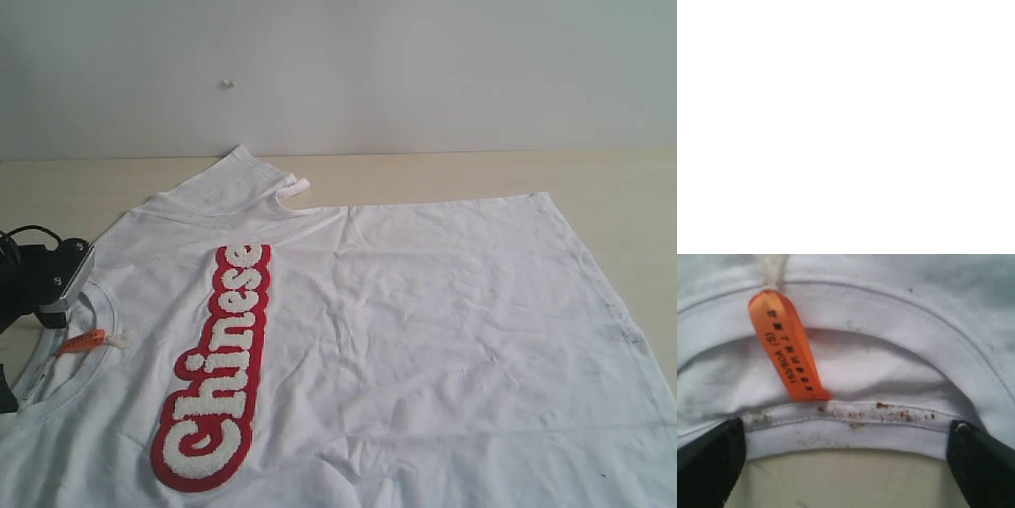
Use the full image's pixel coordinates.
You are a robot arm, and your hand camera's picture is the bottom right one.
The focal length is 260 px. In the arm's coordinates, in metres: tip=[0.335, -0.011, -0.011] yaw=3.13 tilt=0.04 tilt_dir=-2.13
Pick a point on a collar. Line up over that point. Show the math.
Collar: at (888, 434)
Where the gripper would land: (848, 438)
Gap right in the image ~ 0.019 m
Gap up in the image ~ 0.002 m
Image right, in the arm's axes = (cos(yaw), sin(yaw)) = (cos(3.13), sin(3.13)) = (-1.000, 0.012)
Image up, in the arm's axes = (-sin(yaw), cos(yaw)) = (-0.012, -1.000)
Move = gap right * image right + gap up * image up = 0.019 * (-1.000, 0.012) + 0.002 * (-0.012, -1.000) = (-0.019, -0.002) m
Goal = tip + move = (0.335, -0.011) + (-0.019, -0.002) = (0.316, -0.013) m
Length of the move = sqrt((-0.019)**2 + (-0.002)**2) = 0.019 m
Lined up before the move (within 0.02 m)? 0.019 < 0.02, so yes
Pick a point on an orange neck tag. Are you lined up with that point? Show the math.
Orange neck tag: at (788, 355)
Where the gripper would land: (848, 438)
Gap right in the image ~ -0.022 m
Gap up in the image ~ 0.044 m
Image right, in the arm's axes = (cos(yaw), sin(yaw)) = (cos(3.13), sin(3.13)) = (-1.000, 0.012)
Image up, in the arm's axes = (-sin(yaw), cos(yaw)) = (-0.012, -1.000)
Move = gap right * image right + gap up * image up = -0.022 * (-1.000, 0.012) + 0.044 * (-0.012, -1.000) = (0.021, -0.044) m
Goal = tip + move = (0.335, -0.011) + (0.021, -0.044) = (0.356, -0.055) m
Length of the move = sqrt(0.021**2 + (-0.044)**2) = 0.049 m
Lined up (within 0.02 m)? 0.049 >= 0.02, so no
